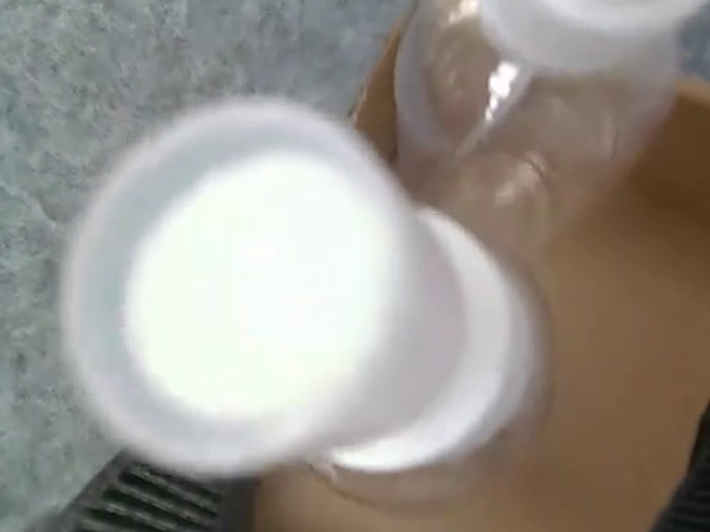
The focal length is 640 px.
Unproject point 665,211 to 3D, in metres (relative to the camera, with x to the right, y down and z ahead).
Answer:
(0.089, -0.016, 0.184)

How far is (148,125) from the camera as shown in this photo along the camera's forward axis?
0.208 metres

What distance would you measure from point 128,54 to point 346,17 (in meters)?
0.074

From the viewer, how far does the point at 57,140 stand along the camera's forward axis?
0.693 feet

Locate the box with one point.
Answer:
(696, 189)

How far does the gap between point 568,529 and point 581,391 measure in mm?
36

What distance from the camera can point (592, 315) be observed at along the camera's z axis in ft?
0.595

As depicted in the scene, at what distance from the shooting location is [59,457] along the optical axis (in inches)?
7.25

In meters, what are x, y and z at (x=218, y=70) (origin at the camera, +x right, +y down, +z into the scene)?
(-0.045, -0.065, 0.212)

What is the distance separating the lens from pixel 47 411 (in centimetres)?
18.7

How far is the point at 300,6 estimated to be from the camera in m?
0.214

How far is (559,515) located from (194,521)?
0.389 ft

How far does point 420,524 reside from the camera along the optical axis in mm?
173

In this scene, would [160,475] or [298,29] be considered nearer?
[160,475]

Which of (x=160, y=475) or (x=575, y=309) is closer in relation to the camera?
(x=160, y=475)

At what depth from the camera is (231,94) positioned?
0.209 meters

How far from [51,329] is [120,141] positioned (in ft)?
0.206
